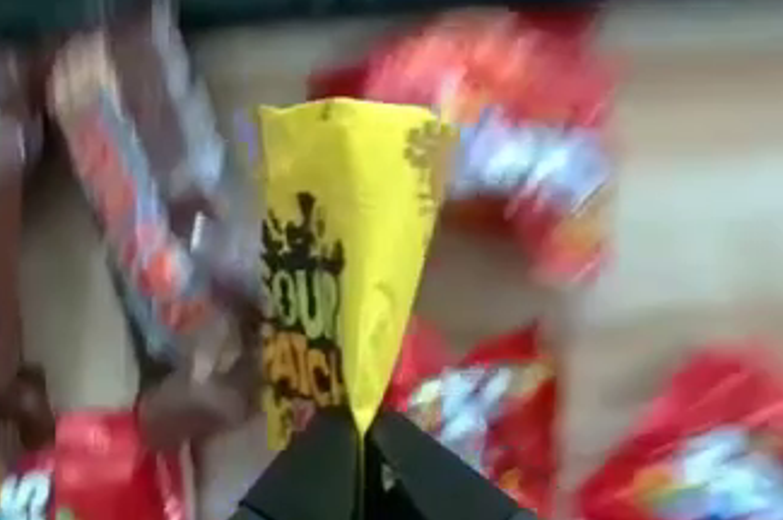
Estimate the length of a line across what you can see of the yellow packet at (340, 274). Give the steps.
Real span ≈ 2.4 cm
Opposite edges: (263, 276), (420, 273)
Span in pixels = √((420 − 263)² + (276 − 273)²) = 157 px
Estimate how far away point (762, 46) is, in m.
0.19
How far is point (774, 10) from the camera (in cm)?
18.8
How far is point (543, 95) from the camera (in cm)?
17.1
